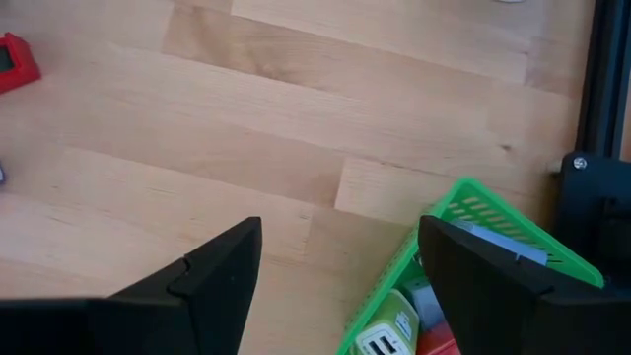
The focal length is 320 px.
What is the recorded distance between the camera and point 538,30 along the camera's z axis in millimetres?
282

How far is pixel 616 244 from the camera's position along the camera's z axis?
210 mm

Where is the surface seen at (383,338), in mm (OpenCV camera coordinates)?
(42, 100, 198)

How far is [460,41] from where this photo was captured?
0.279 meters

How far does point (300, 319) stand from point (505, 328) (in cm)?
20.6

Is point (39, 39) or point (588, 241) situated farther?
point (39, 39)

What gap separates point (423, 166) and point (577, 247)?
0.125m

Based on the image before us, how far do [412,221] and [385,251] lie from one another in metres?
0.033

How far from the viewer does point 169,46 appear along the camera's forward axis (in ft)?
0.883

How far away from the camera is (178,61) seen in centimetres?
26.8

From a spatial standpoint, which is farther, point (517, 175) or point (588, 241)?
point (517, 175)

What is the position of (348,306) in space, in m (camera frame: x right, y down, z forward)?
(0.026, 0.101, 0.251)

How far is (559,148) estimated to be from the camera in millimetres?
271

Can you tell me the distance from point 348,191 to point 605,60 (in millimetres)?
243

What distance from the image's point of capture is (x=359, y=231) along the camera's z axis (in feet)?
0.847

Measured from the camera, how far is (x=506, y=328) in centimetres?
6.6

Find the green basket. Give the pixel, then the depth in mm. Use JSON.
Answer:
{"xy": [473, 211], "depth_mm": 231}

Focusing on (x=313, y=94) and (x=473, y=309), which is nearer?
(x=473, y=309)
